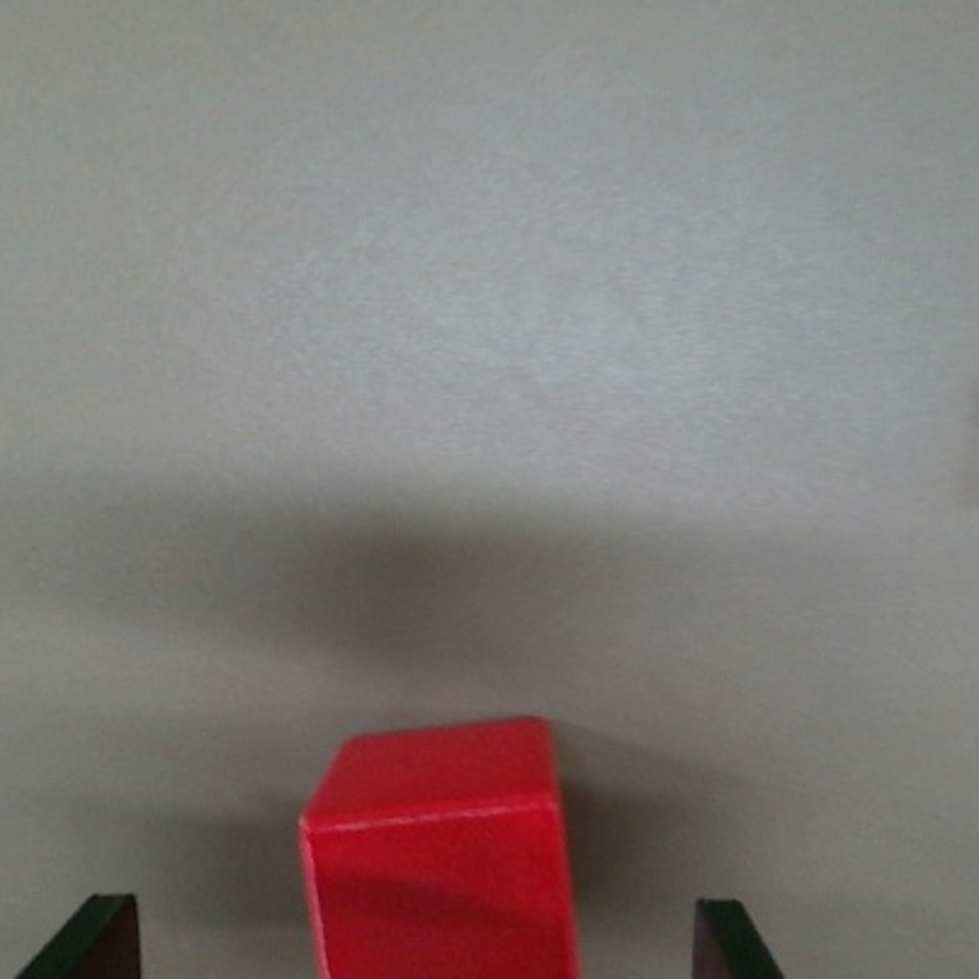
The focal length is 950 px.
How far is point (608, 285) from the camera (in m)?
0.195
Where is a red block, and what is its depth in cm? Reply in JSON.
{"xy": [431, 832], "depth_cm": 16.8}
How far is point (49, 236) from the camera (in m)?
0.197
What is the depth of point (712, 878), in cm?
21.8
